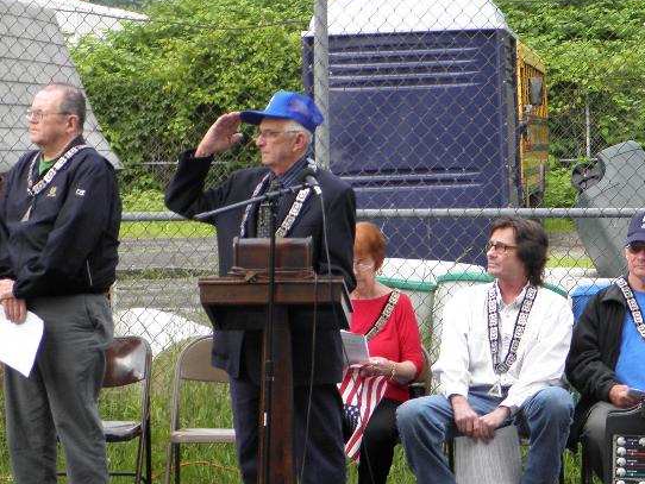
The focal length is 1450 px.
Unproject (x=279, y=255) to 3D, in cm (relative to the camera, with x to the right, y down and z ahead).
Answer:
(-15, 5, 520)

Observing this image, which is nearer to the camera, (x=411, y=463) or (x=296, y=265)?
(x=296, y=265)

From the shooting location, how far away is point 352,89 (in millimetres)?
12080

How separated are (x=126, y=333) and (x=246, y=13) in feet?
36.6

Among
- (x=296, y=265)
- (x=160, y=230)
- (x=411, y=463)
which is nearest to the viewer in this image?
(x=296, y=265)

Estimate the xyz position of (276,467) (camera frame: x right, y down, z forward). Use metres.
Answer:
(-0.16, 0.81, 5.24)

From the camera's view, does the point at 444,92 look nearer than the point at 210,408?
No

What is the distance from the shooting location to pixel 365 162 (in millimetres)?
12033

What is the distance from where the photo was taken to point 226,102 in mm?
14126

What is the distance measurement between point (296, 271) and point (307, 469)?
0.88 m

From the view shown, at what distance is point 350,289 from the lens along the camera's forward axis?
220 inches

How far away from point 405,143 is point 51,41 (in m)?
3.40

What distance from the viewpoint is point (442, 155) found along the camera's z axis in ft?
39.3

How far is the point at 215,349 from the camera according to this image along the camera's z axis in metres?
5.62

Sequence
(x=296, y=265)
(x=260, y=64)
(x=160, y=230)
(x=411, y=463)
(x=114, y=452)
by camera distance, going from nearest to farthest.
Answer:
(x=296, y=265), (x=411, y=463), (x=114, y=452), (x=160, y=230), (x=260, y=64)

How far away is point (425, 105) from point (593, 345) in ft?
20.1

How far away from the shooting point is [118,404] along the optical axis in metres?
7.56

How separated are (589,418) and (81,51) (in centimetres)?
900

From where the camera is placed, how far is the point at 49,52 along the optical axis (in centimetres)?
955

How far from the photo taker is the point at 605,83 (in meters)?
15.4

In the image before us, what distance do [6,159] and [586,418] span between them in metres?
4.02

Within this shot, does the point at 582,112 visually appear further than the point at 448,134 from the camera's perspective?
Yes

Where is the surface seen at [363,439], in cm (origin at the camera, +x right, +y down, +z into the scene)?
(18, 86, 633)
